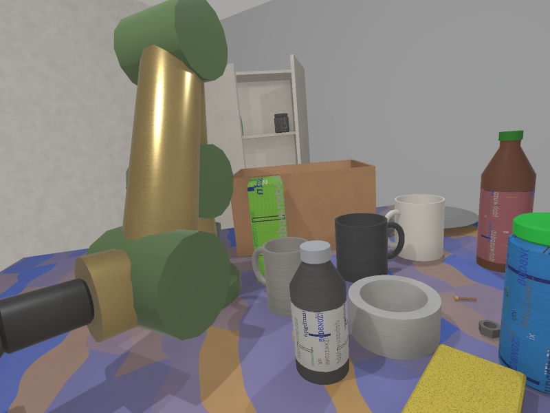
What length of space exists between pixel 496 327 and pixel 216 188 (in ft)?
1.283

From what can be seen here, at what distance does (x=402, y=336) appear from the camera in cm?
31.7

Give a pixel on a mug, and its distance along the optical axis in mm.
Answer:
(364, 245), 475 mm

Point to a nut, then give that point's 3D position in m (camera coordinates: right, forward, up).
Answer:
[489, 328], at (0.245, 0.344, -0.139)

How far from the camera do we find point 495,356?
12.46 inches

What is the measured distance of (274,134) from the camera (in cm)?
153.2

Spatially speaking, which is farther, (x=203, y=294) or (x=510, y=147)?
(x=510, y=147)

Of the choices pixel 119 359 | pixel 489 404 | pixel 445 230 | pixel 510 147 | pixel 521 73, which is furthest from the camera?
pixel 521 73

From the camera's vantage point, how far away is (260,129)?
5.575 feet

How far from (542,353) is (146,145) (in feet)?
1.413

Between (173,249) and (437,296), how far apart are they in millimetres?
297

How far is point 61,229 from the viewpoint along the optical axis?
2301 millimetres

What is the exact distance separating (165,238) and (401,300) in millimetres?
306

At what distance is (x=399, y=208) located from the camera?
0.563 meters

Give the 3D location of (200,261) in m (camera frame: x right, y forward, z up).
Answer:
(-0.076, 0.308, -0.056)

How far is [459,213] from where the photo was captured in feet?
2.545

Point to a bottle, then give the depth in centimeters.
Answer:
[320,316], 28.3 centimeters

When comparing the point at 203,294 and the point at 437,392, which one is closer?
the point at 437,392

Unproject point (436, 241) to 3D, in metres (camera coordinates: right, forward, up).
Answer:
(0.291, 0.545, -0.063)

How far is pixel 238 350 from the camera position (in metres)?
0.360
